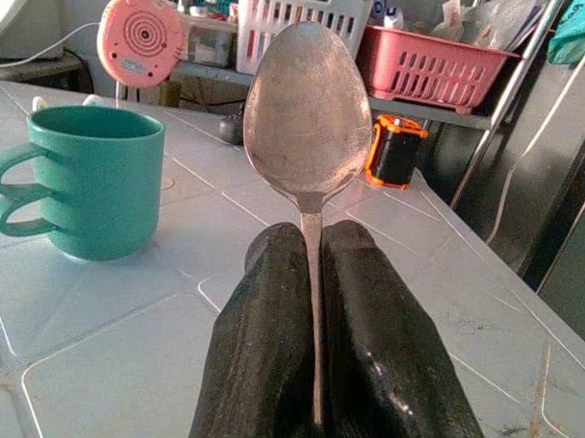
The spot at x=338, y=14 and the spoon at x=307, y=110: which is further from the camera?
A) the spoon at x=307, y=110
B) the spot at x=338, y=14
B)

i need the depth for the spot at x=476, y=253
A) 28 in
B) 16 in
B)

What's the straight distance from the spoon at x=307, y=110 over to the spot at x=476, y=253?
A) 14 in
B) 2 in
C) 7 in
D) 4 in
A)

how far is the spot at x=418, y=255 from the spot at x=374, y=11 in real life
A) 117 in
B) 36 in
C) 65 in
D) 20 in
D)

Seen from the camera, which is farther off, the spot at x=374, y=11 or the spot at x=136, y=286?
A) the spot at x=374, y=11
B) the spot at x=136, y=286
A)

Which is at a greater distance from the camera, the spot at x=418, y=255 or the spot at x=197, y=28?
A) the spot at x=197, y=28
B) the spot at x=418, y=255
A)

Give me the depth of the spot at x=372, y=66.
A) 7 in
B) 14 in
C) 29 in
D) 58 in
C)

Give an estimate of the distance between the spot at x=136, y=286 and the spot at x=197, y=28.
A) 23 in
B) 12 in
A)

